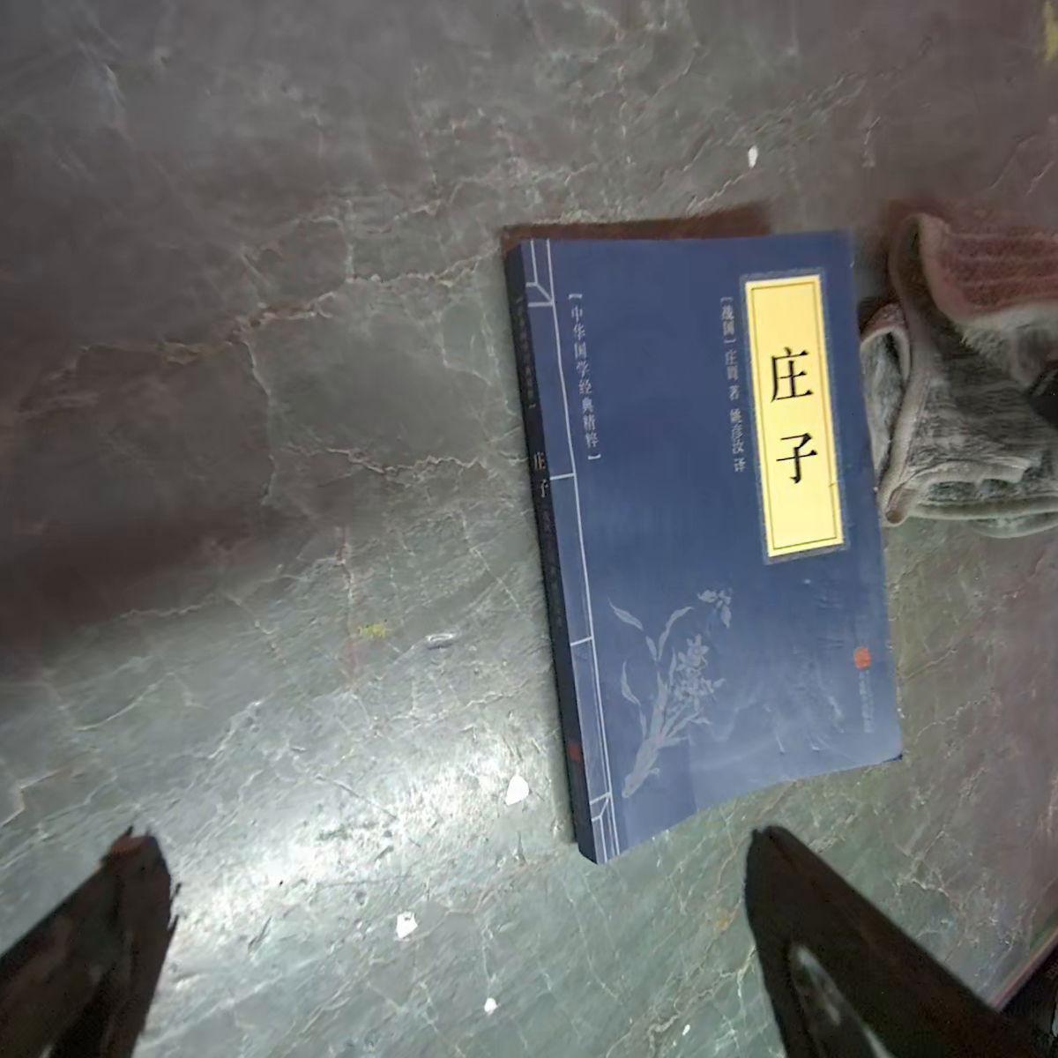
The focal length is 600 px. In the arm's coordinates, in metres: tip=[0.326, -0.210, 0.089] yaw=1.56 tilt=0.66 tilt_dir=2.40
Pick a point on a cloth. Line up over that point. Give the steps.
Cloth: pixel (991, 310)
Spot straight below the gripper: (330, 722)
Error right in the picture ≈ 0.258 m
Error up in the picture ≈ 0.132 m
Picture right, in the arm's axes = (cos(yaw), sin(yaw)) = (cos(1.56), sin(1.56)) = (0.011, 1.000)
Picture up, in the arm's axes = (-sin(yaw), cos(yaw)) = (-1.000, 0.011)
Move = error right × picture right + error up × picture up = 0.258 × (0.011, 1.000) + 0.132 × (-1.000, 0.011) = (-0.129, 0.259) m
Target = tip + move = (0.326, -0.210) + (-0.129, 0.259) = (0.197, 0.049) m
Distance to move = √((-0.129)² + 0.259²) = 0.289 m
Lined up before moving (within 0.02 m)? 0.289 ≥ 0.02, so no
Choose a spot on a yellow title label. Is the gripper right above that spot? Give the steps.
Yellow title label: pixel (786, 302)
Spot straight below the gripper: (330, 722)
Error right in the picture ≈ 0.165 m
Error up in the picture ≈ 0.128 m
Picture right, in the arm's axes = (cos(yaw), sin(yaw)) = (cos(1.56), sin(1.56)) = (0.011, 1.000)
Picture up, in the arm's axes = (-sin(yaw), cos(yaw)) = (-1.000, 0.011)
Move = error right × picture right + error up × picture up = 0.165 × (0.011, 1.000) + 0.128 × (-1.000, 0.011) = (-0.126, 0.166) m
Target = tip + move = (0.326, -0.210) + (-0.126, 0.166) = (0.200, -0.044) m
Distance to move = √((-0.126)² + 0.166²) = 0.208 m
Lined up (within 0.02 m)? 0.208 ≥ 0.02, so no
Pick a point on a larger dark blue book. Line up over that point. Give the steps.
Larger dark blue book: pixel (697, 438)
Spot straight below the gripper: (330, 722)
Error right in the picture ≈ 0.127 m
Error up in the picture ≈ 0.079 m
Picture right, in the arm's axes = (cos(yaw), sin(yaw)) = (cos(1.56), sin(1.56)) = (0.011, 1.000)
Picture up, in the arm's axes = (-sin(yaw), cos(yaw)) = (-1.000, 0.011)
Move = error right × picture right + error up × picture up = 0.127 × (0.011, 1.000) + 0.079 × (-1.000, 0.011) = (-0.078, 0.128) m
Target = tip + move = (0.326, -0.210) + (-0.078, 0.128) = (0.248, -0.082) m
Distance to move = √((-0.078)² + 0.128²) = 0.150 m
Lined up before moving (within 0.02 m)? 0.150 ≥ 0.02, so no
